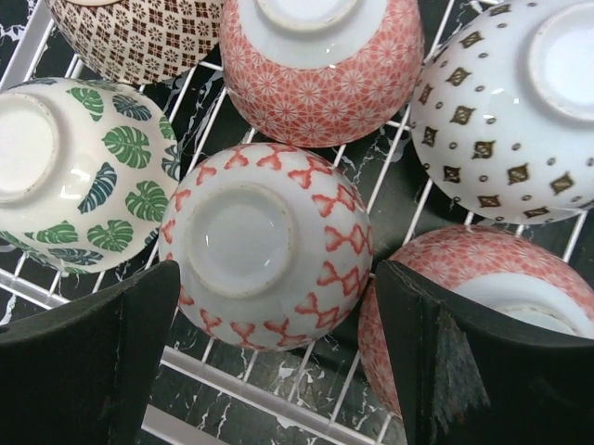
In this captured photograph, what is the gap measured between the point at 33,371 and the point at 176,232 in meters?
0.105

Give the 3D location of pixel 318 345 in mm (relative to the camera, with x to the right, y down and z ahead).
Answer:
(14, 80, 243)

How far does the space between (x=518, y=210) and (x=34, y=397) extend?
193mm

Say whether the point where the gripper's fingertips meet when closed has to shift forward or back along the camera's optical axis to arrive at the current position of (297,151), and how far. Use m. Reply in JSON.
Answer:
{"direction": "forward", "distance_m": 0.030}

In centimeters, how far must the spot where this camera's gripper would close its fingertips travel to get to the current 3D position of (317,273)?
1.8

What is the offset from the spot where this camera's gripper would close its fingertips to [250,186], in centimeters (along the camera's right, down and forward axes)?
(-1.2, -3.3, 0.4)

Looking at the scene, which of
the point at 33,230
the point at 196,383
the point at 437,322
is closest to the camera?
the point at 437,322

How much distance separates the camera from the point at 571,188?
157 millimetres

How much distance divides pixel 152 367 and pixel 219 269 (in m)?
0.046

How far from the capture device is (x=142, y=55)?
0.205m

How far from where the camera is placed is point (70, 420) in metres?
0.075

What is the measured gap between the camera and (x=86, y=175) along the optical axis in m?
0.179

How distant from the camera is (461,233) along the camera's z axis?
0.583ft

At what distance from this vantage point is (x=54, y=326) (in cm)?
7.8

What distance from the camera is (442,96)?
17.2 centimetres

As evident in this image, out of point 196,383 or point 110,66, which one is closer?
point 110,66

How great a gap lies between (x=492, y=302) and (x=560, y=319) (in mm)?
24

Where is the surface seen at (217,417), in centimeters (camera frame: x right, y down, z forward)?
(-5.5, 13.1, 24.7)

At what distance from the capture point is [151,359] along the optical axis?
11.9cm

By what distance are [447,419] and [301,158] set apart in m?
0.124

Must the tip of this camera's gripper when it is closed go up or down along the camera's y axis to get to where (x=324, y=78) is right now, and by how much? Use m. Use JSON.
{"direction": "up", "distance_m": 0.085}

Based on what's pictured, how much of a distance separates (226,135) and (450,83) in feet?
0.510

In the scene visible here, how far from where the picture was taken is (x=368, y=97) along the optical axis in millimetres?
178

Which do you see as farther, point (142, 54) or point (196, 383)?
point (196, 383)

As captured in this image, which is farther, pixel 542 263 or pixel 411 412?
pixel 542 263

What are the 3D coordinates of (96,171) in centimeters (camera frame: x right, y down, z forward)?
(-10.1, -2.8, 18.2)

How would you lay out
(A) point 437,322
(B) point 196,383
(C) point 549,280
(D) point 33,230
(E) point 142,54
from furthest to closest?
1. (B) point 196,383
2. (E) point 142,54
3. (D) point 33,230
4. (C) point 549,280
5. (A) point 437,322
